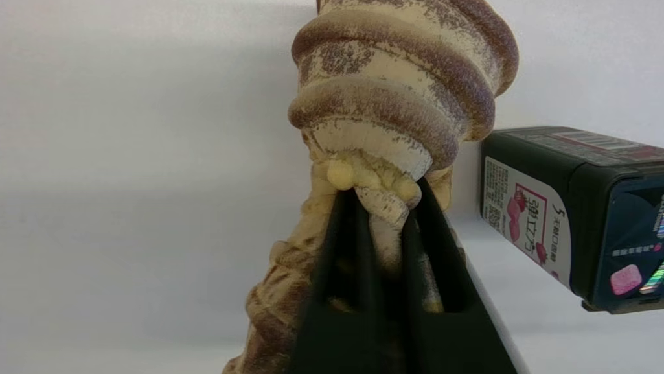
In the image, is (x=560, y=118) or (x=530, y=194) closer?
(x=530, y=194)

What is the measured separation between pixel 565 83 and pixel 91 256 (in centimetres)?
26.8

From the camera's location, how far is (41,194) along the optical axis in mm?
205

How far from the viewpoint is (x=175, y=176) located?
212 mm

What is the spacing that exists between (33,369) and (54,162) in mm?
117

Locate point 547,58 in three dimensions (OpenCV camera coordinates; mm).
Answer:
(115, -68, 222)

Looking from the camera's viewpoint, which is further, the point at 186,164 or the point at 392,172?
the point at 186,164

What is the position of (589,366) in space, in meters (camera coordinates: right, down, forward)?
(0.175, 0.122, 0.275)

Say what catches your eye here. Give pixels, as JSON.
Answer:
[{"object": "long bread", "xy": [398, 86]}]

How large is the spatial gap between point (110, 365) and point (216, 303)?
69 mm

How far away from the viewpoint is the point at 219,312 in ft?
0.760

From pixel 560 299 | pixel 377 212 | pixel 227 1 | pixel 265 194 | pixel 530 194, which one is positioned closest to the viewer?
pixel 377 212

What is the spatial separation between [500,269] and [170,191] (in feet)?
0.634

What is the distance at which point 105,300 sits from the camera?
222 mm

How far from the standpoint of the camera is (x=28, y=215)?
207mm

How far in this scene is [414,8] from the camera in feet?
0.355

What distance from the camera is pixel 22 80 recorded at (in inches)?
7.59

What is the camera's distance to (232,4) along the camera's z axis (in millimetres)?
197
